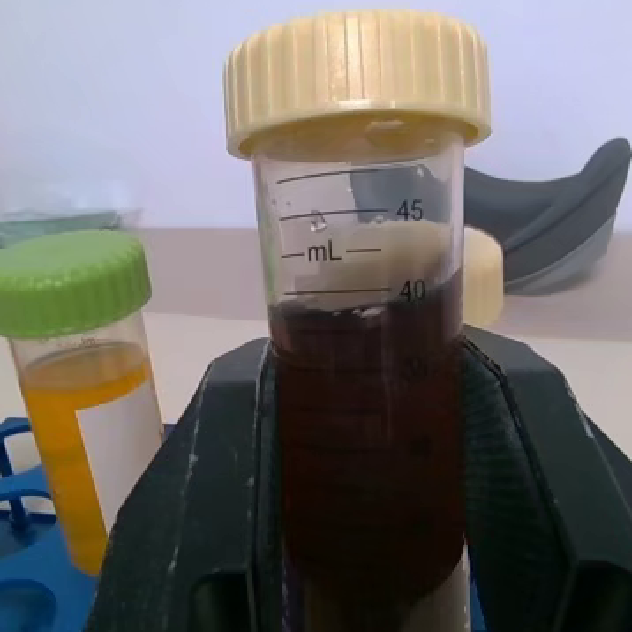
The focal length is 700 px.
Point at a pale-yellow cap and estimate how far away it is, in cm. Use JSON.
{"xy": [353, 62], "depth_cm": 7.0}
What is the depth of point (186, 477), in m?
0.065
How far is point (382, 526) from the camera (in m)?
0.084
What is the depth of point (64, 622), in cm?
14.7
